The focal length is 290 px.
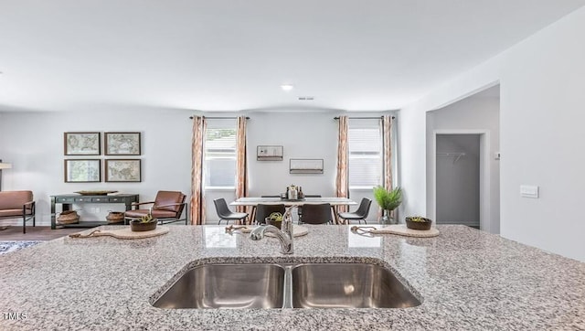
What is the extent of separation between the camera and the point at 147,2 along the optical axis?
2195 mm

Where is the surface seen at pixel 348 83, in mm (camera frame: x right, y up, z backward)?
(827, 1204, -4297)

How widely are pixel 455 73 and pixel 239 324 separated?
422 centimetres

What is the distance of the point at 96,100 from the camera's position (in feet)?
17.3

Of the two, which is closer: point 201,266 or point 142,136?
point 201,266

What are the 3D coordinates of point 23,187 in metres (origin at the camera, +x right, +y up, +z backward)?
(-5.87, -0.49, -6.36)

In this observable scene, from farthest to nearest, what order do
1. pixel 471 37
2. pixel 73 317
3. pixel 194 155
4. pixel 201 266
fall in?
pixel 194 155
pixel 471 37
pixel 201 266
pixel 73 317

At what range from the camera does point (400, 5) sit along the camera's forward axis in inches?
89.0

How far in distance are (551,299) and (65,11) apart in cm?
335

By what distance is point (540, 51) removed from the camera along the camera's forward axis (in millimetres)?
2652

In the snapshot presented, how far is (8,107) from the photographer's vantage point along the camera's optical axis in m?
5.79

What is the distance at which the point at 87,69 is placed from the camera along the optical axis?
364cm

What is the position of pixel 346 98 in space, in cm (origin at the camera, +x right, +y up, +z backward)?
(96, 119, -517)

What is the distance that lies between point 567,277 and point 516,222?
2.31m

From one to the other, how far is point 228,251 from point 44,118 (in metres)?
7.24

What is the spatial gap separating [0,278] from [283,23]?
2413 mm

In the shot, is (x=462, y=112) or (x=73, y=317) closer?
(x=73, y=317)

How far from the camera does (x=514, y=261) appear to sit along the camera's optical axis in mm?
1185

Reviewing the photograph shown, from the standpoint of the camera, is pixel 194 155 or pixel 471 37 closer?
pixel 471 37

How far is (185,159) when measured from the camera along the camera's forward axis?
20.9 ft

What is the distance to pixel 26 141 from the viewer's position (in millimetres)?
6336

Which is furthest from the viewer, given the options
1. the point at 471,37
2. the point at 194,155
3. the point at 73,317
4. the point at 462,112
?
the point at 194,155

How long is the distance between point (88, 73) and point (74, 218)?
12.1 ft
